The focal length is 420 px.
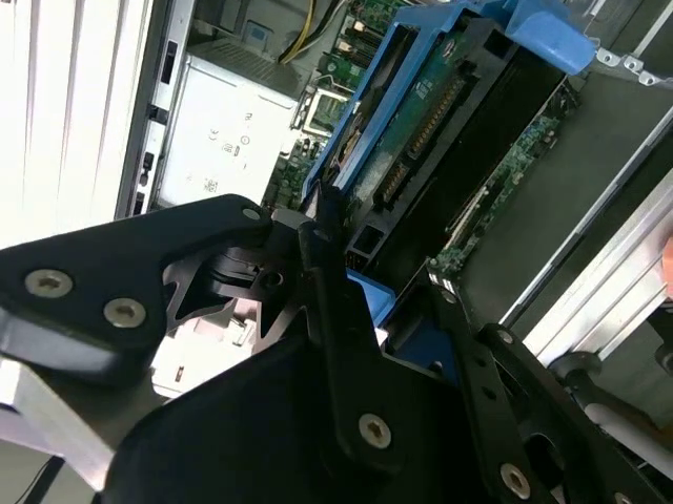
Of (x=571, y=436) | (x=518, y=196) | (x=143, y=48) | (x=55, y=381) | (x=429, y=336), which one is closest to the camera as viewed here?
(x=55, y=381)

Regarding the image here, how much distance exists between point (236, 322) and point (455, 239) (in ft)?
1.016

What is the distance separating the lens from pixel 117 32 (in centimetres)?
41.3

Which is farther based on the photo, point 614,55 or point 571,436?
point 614,55

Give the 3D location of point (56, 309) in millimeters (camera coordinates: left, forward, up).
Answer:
(42, 62, -9)

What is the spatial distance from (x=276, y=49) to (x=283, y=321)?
1.242 feet

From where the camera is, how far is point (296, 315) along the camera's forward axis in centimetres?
9.5

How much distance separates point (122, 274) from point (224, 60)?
271 mm

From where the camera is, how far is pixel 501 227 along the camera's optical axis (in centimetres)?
46.1

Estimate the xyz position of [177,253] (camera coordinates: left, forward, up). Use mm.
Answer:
(32, 85, -1)

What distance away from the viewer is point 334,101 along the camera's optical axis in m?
0.421

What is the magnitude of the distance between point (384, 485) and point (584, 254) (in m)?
0.329

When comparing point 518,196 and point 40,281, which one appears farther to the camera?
point 518,196

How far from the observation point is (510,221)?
44.4 centimetres

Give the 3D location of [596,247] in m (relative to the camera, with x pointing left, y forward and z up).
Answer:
(-0.205, 0.323, 0.002)

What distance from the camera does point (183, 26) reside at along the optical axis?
25.8cm

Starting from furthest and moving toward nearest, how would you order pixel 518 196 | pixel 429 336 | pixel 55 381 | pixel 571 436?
pixel 518 196 > pixel 429 336 > pixel 571 436 > pixel 55 381

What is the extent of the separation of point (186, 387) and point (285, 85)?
1.738 feet

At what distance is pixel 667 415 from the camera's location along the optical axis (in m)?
1.993

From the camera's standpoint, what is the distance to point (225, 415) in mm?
64

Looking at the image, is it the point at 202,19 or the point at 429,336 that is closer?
the point at 429,336

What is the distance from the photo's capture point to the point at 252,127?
298mm

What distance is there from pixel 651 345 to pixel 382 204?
2187 millimetres
